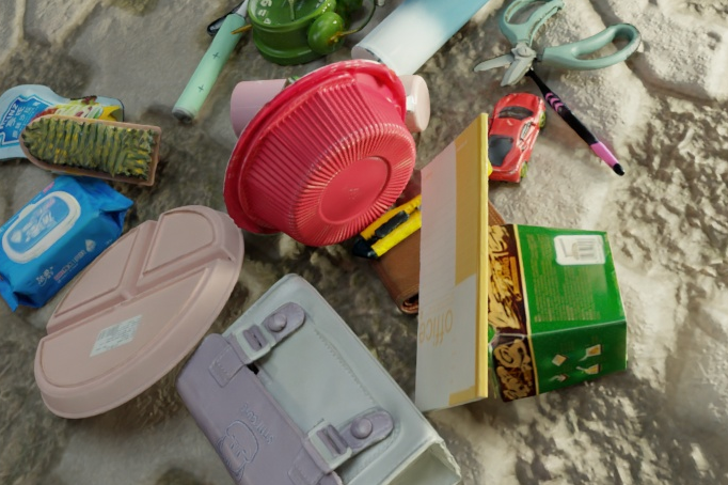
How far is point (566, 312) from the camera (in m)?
0.694
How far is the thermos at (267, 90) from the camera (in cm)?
98.4
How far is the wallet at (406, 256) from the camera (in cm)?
86.8
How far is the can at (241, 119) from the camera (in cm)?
92.6
